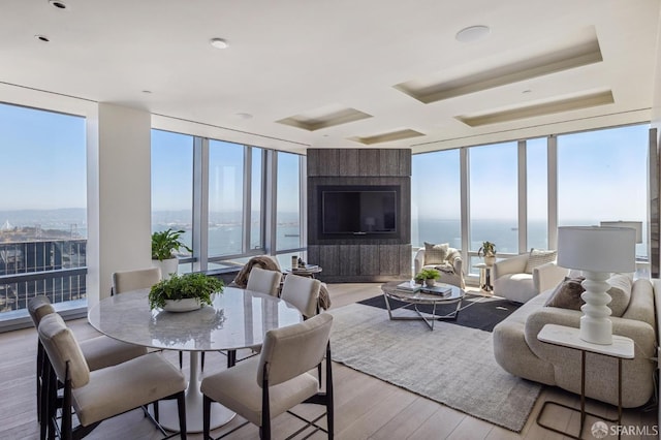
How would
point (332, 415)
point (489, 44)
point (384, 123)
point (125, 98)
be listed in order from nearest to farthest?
point (332, 415) < point (489, 44) < point (125, 98) < point (384, 123)

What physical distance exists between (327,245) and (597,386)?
200 inches

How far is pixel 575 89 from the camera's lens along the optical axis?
3.88 metres

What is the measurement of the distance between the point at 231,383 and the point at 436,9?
2.65 m

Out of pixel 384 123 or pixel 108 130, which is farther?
pixel 384 123

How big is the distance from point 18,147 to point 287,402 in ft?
15.5

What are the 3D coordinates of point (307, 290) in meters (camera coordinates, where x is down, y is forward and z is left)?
(0.56, 2.81, 0.18)

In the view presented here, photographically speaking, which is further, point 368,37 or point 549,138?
point 549,138

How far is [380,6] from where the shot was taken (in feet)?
7.73

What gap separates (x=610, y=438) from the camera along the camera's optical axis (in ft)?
7.18

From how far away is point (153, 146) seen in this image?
18.2 ft

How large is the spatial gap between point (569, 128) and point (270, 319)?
221 inches

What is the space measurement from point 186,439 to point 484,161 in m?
6.62

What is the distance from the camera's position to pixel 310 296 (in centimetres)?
277

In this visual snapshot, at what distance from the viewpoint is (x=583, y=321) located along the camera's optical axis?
7.38 feet

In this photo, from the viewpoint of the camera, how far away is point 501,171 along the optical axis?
6.68 m

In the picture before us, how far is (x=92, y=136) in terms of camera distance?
443 cm

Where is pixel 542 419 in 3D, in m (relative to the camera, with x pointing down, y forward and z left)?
(1.34, 2.38, -1.43)

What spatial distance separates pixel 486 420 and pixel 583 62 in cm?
328

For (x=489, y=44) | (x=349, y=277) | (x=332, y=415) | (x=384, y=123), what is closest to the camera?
(x=332, y=415)

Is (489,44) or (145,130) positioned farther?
(145,130)

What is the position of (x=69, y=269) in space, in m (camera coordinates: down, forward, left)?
(0.65, 4.68, 3.45)

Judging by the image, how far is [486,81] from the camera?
13.1ft
